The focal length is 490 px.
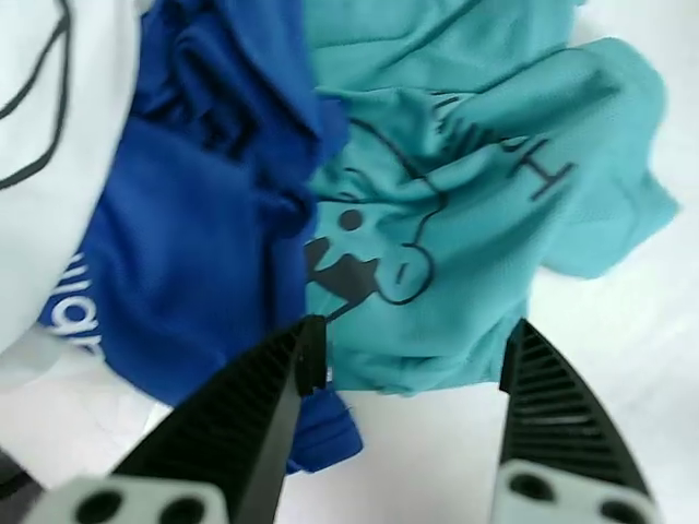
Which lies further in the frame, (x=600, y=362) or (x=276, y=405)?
(x=600, y=362)

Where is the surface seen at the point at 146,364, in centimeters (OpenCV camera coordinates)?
(-8.0, 4.0, 19.6)

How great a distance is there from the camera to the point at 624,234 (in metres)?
0.184

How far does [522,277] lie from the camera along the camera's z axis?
6.93 inches

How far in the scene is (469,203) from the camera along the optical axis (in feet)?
0.614

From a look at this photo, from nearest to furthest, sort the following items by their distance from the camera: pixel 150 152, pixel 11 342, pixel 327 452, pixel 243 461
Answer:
pixel 243 461 → pixel 11 342 → pixel 150 152 → pixel 327 452

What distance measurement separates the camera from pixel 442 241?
0.640 feet

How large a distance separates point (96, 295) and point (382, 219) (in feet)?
0.382

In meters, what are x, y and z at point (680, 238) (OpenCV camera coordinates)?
(0.139, -0.010, 0.207)

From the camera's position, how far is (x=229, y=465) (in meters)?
0.084

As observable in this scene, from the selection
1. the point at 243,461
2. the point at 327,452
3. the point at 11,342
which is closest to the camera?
the point at 243,461

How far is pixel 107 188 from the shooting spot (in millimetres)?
182

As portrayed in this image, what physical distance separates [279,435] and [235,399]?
1.2cm

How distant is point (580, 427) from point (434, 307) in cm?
10.6

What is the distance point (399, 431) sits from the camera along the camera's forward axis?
0.742 feet

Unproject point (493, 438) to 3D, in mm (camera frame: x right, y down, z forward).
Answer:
(64, 78, 221)

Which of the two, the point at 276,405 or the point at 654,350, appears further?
the point at 654,350

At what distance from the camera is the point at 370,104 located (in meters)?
0.211

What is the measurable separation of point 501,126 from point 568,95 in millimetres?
25

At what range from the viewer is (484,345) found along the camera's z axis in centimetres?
20.9

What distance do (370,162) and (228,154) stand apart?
0.194ft

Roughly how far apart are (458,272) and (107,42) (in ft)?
0.471
